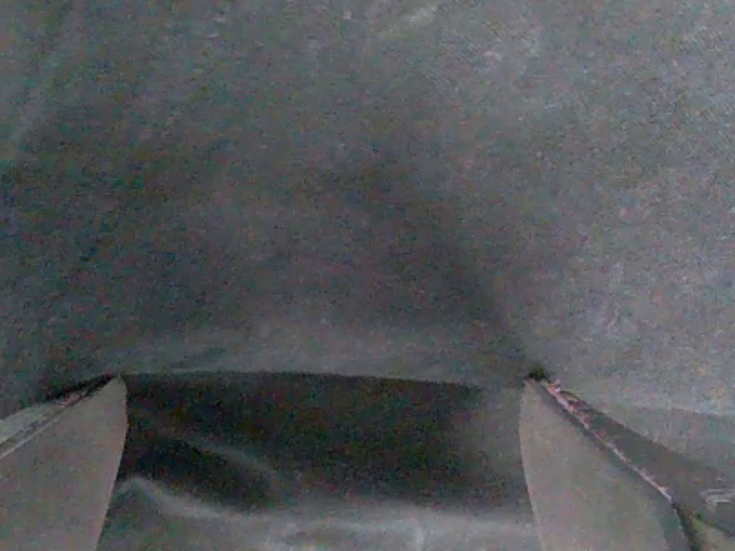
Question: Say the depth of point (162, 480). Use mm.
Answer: 152 millimetres

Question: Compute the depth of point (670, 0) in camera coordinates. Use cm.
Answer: 12.1 centimetres

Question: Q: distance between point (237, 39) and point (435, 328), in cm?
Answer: 6.8 centimetres

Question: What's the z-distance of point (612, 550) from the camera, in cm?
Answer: 9.5 centimetres

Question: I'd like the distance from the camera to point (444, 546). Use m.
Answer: 0.178 metres

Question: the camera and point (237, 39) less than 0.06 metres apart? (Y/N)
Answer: N

